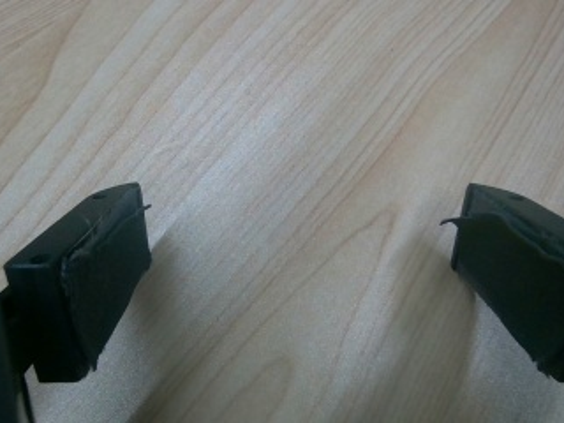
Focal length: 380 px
does the surface at <69, 376> sit closer to the lens than the surface at <348, 247> does yep
Between the surface at <524, 140> and the surface at <69, 376>, how far is it, in inches? Tell me briefly. Close to 5.4 in.
How far is the surface at <103, 371> from me, looking through this camera, in inches? Tell me briefly. I'd estimate 3.5 in.
I'd like the distance from the camera to the surface at <309, 205>. Measure in inches. Tell me briefly. Roughly 4.3 in.
